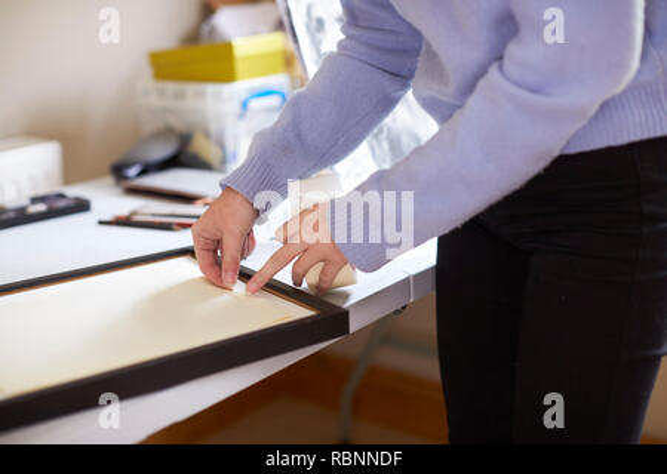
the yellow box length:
0.3 metres
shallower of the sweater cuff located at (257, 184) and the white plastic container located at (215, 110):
The sweater cuff
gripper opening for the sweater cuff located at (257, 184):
0.1 metres
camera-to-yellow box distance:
2.4 metres
